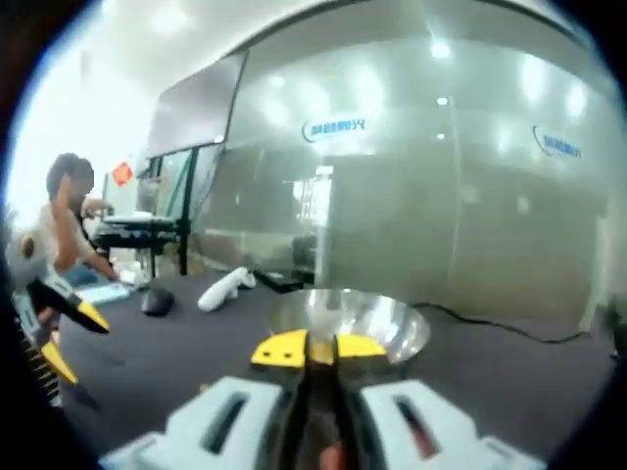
Give the depth of the spot at x=159, y=128 relative to the camera. In centimetres, please. No need to be exact. Digits only. 63
distance from camera to the spot at x=440, y=175 (centimetres)? No need to be exact. Digits only. 48
Distance to the spot at x=252, y=200 exceeds distance to the spot at x=414, y=302 by how much (centimetres)? No need to be exact. Digits only. 31
Does the spot at x=183, y=344 fall at a range of less than 10 centimeters from the camera? (yes/no) no
What's nearer the camera in this picture, the spot at x=201, y=205 or the spot at x=435, y=387? spot at x=435, y=387
How far from the spot at x=440, y=175 is the spot at x=201, y=205 (centimetres)? No need to be exact. Digits only. 118
Quick check: how far is the spot at x=252, y=200 from the spot at x=414, y=302 (centimetres)? No need to be exact. Digits only. 73
